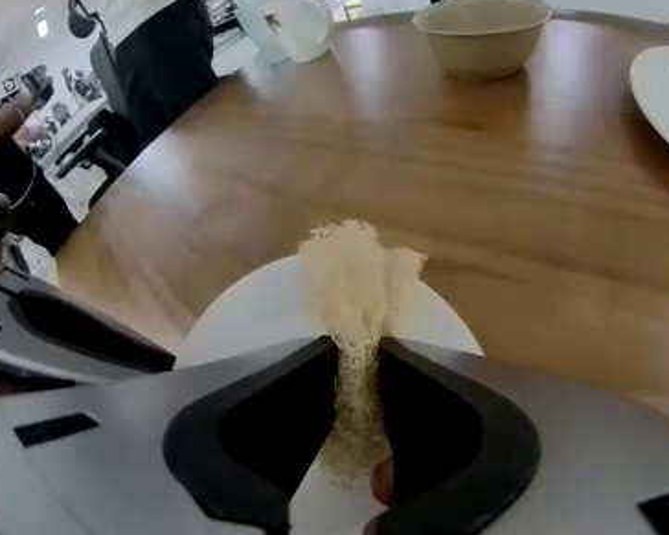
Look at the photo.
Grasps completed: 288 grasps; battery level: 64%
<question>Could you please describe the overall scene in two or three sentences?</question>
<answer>A gripper with black fingers holds a pale, fibrous, sponge-like piece above a white plate on a wooden table. A bowl, part of another white dish and a pale, translucent container are further back. Behind the table, the room is cluttered and people are partly visible.</answer>
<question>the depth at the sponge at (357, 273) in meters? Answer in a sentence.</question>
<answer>The camera is separated from the sponge at (357, 273) by 0.113 metres.</answer>
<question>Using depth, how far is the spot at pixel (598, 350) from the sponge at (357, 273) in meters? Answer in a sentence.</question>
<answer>As the crow flies, the spot at pixel (598, 350) to the sponge at (357, 273) is 0.104 metres.</answer>
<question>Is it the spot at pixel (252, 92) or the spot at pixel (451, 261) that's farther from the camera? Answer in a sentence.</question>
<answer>From the camera's viewpoint, the farther of the spot at pixel (252, 92) and the spot at pixel (451, 261) is the spot at pixel (252, 92).</answer>
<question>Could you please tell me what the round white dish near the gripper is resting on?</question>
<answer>The round white dish is resting on the wooden table.</answer>
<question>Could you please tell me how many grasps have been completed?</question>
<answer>288 grasps have been completed.</answer>
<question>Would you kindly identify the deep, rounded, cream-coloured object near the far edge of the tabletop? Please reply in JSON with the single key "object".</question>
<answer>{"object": "bowl"}</answer>
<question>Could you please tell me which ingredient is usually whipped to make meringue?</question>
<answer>Egg whites</answer>
